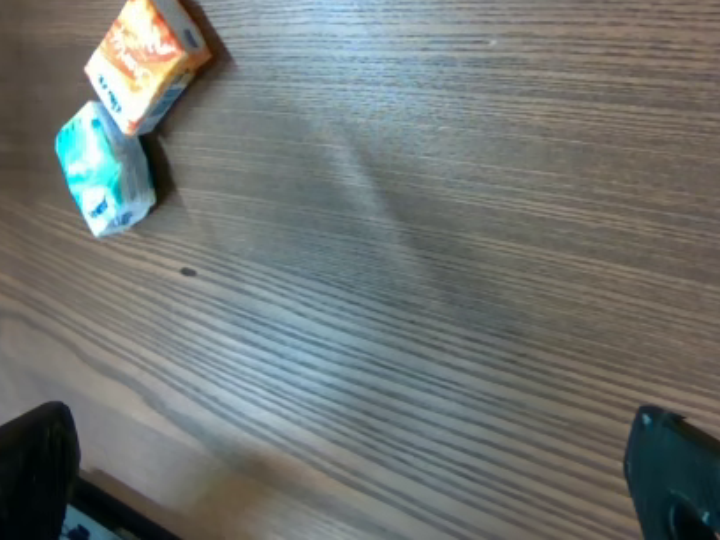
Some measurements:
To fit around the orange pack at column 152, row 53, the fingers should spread 7 cm.
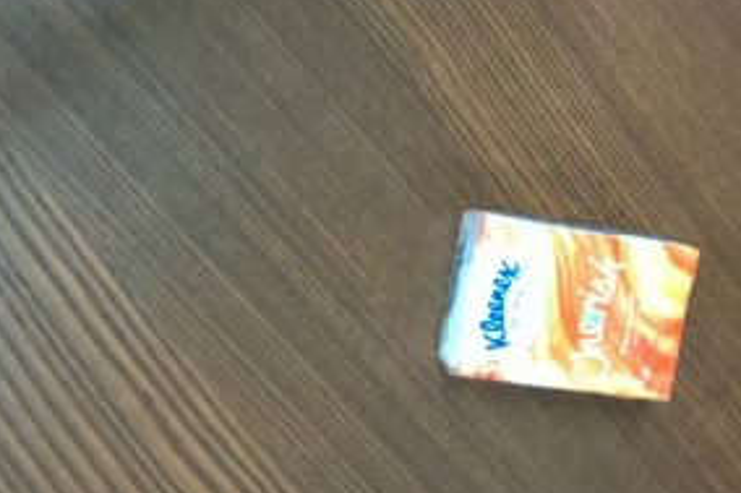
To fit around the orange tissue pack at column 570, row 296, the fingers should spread 5 cm.
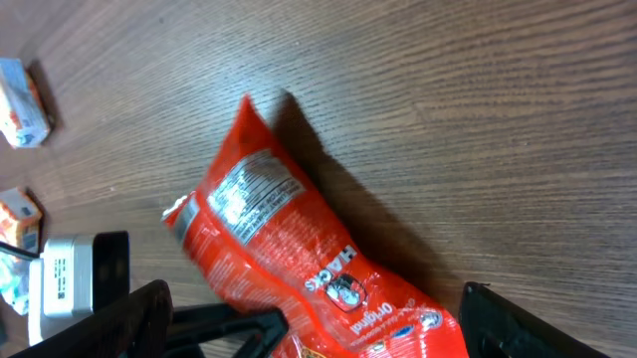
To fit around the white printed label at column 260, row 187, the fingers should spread 4 cm.
